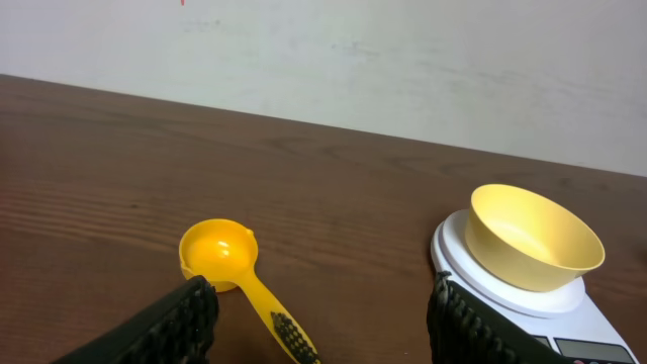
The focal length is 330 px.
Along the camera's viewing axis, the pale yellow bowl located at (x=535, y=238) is 35.0 centimeters out.
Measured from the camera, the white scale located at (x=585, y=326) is 29.1 centimeters away.
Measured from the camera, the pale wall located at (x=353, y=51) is 53.2 centimeters away.
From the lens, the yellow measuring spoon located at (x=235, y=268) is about 28.4 centimeters away.
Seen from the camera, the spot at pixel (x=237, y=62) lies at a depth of 53.6 centimeters.
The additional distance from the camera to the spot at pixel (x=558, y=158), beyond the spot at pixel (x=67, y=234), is 36.4 centimeters.
